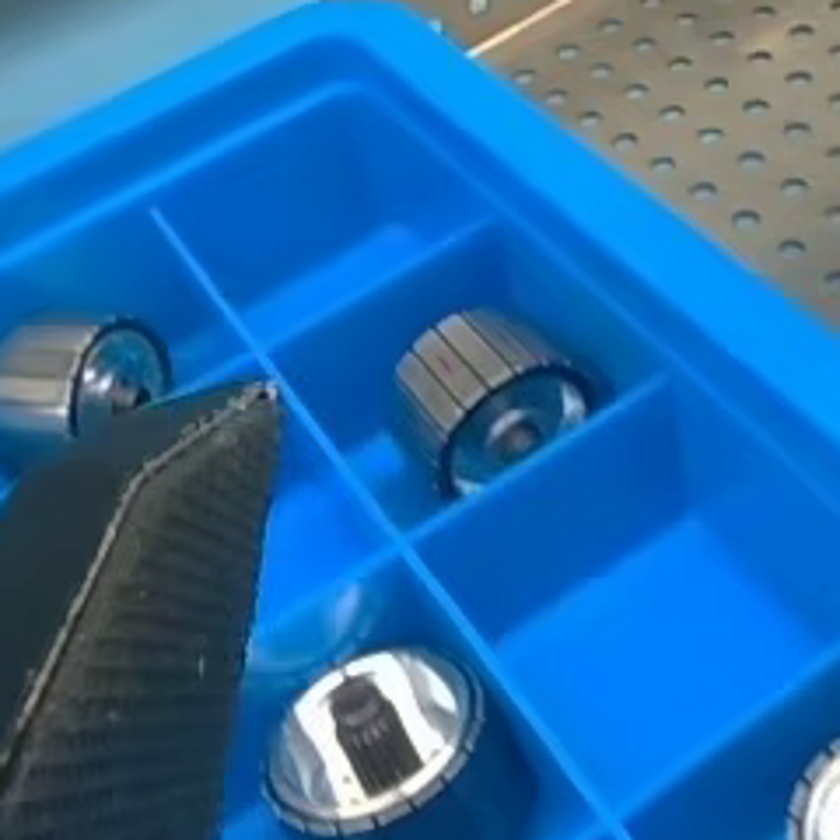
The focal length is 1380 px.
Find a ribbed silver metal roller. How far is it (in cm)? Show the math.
Location: (484, 386)
Opposite edges: (403, 443), (552, 344)
Size in the image = √((552 - 403)² + (443 - 344)²) = 179 px
Actual size ≈ 3.1 cm
Distance = focal length · actual size / size in the image = 1380 · 3.1 / 179 = 23.9 cm
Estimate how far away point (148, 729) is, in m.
0.077
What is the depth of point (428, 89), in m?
0.275
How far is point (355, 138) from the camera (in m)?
0.306
